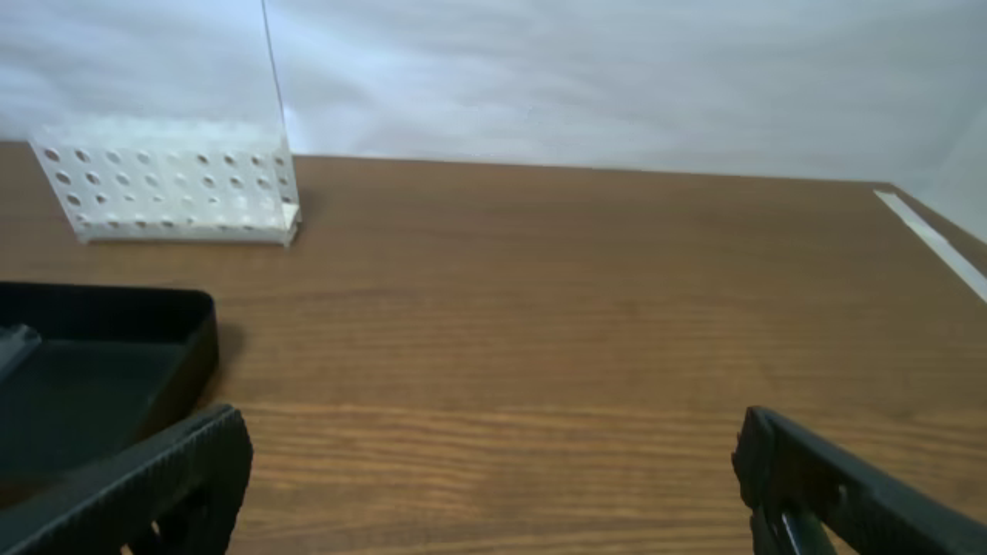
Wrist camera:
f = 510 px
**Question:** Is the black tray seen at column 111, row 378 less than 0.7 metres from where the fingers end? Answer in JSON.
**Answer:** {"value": true}

